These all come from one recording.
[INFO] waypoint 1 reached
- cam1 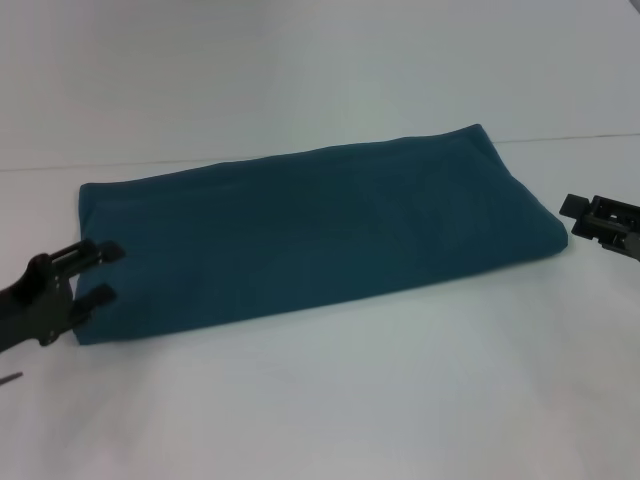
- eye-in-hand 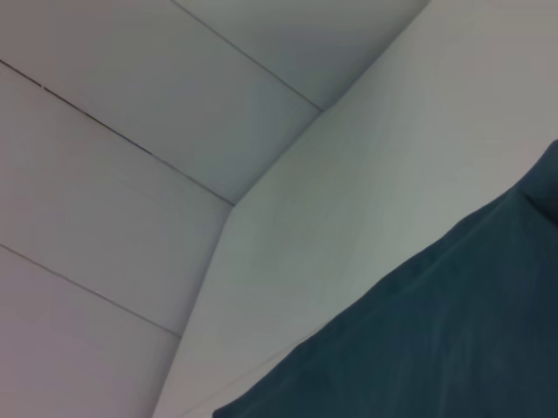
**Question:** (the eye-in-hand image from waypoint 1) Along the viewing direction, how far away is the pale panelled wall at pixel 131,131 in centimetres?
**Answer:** 117.5 centimeters

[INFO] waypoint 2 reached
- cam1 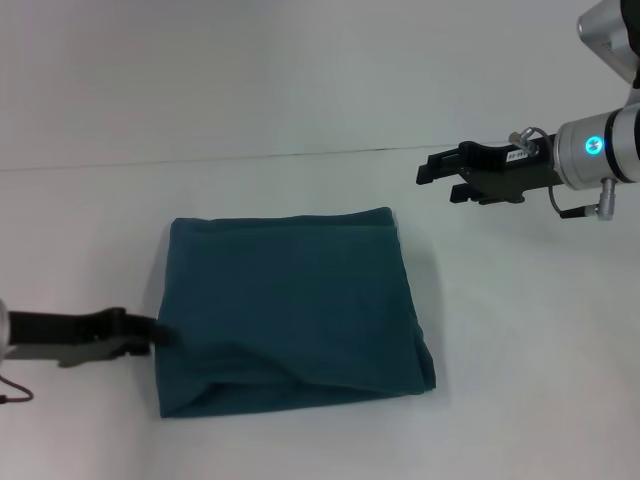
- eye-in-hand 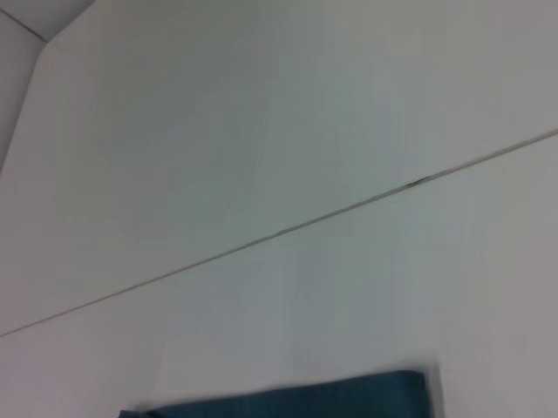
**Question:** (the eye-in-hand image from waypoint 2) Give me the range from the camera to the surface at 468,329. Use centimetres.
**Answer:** 28.1 centimeters

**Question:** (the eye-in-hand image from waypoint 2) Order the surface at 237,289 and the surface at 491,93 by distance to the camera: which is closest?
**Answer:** the surface at 491,93

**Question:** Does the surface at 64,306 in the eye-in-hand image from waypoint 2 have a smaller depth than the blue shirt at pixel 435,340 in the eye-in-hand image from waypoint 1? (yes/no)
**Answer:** no

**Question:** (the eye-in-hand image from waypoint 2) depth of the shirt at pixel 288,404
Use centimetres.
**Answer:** 33.1 centimeters

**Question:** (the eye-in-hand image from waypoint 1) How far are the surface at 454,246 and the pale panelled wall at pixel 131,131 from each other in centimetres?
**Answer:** 89.2 centimeters

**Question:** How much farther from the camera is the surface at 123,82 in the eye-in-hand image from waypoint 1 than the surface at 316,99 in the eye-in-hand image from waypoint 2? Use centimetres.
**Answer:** 64.5 centimeters

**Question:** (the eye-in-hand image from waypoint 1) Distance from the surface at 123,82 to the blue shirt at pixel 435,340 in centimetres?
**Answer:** 88.6 centimeters

